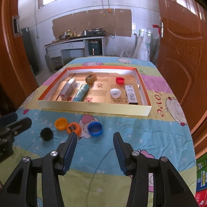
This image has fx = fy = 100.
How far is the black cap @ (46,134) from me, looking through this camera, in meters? 0.18 m
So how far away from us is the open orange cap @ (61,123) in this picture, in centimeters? 21 cm
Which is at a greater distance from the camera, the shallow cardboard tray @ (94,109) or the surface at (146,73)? the surface at (146,73)
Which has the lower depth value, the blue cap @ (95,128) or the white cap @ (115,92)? the blue cap
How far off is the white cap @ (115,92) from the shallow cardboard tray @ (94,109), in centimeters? 8 cm
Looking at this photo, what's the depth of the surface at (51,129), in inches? 8 in
